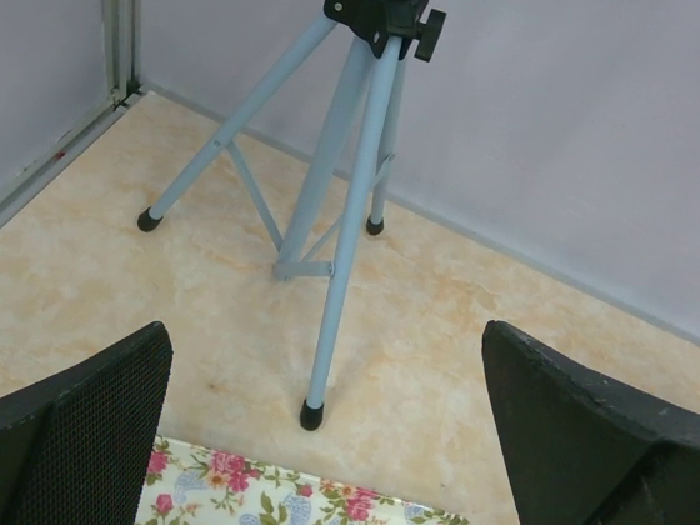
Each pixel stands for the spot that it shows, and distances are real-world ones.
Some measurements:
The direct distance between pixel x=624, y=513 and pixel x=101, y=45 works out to 69.5 cm.
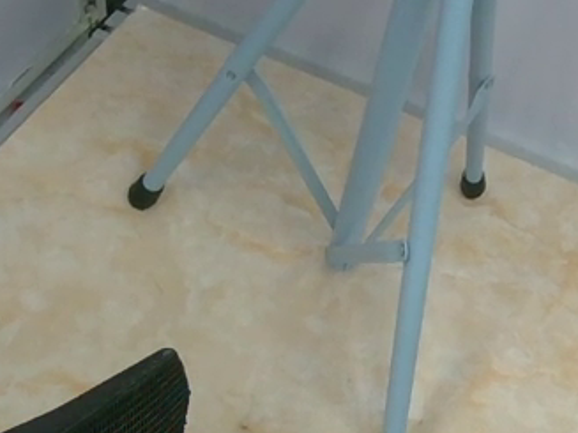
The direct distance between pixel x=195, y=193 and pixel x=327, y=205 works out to 11.4 cm.
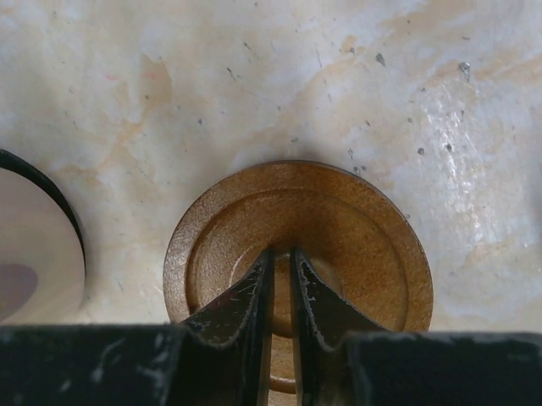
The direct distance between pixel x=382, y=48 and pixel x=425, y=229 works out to 7.0 cm.
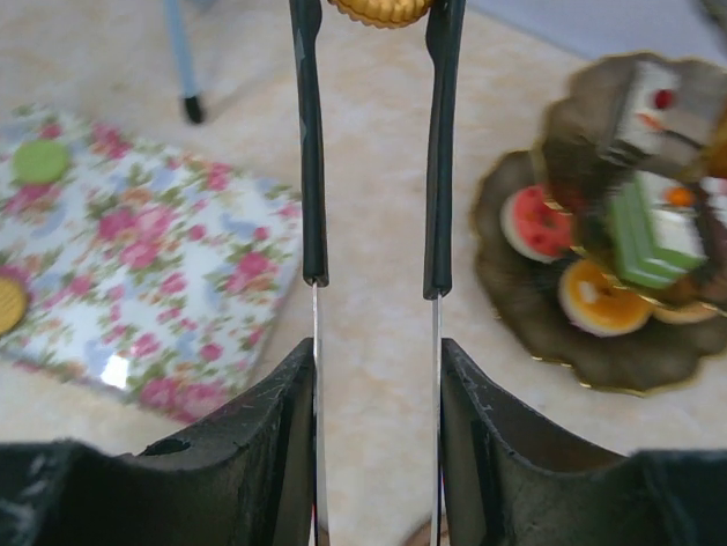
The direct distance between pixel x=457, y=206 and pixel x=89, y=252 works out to 32.0 cm.
